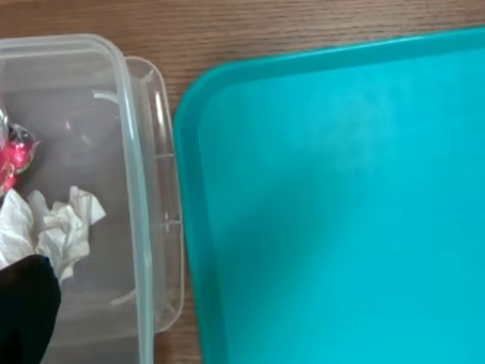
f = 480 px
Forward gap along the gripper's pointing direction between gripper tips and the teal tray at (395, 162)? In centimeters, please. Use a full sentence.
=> Looking down the gripper's axis, the fingertips are behind the teal tray at (395, 162) by 22.1 cm.
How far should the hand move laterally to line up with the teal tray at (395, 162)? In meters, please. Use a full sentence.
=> Compared with the fingertips, the teal tray at (395, 162) sits off to the side by 0.080 m to the right.
